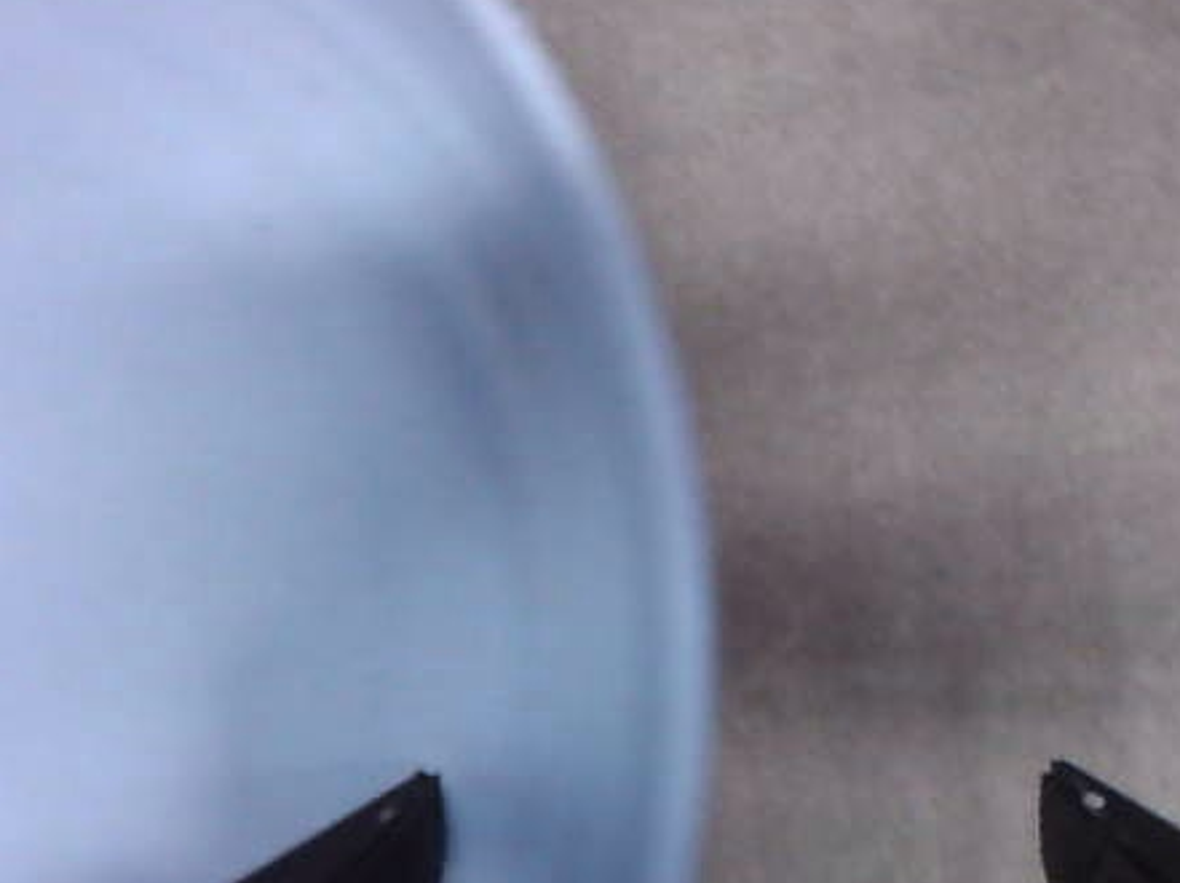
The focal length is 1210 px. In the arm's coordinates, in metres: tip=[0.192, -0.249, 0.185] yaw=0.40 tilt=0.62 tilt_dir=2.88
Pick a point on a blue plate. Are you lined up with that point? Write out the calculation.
Blue plate: pixel (191, 512)
Where the gripper would land if lowered straight down: (1115, 681)
Gap right in the picture ≈ -0.080 m
Gap up in the picture ≈ 0.035 m
Picture right, in the arm's axes = (cos(yaw), sin(yaw)) = (cos(0.40), sin(0.40)) = (0.921, 0.389)
Picture up, in the arm's axes = (-sin(yaw), cos(yaw)) = (-0.389, 0.921)
Move = gap right · picture right + gap up · picture up = -0.080 · (0.921, 0.389) + 0.035 · (-0.389, 0.921) = (-0.087, 0.001) m
Target = tip + move = (0.192, -0.249) + (-0.087, 0.001) = (0.105, -0.248) m
Distance to move = √((-0.087)² + 0.001²) = 0.087 m
Lined up (within 0.02 m)? 0.087 ≥ 0.02, so no
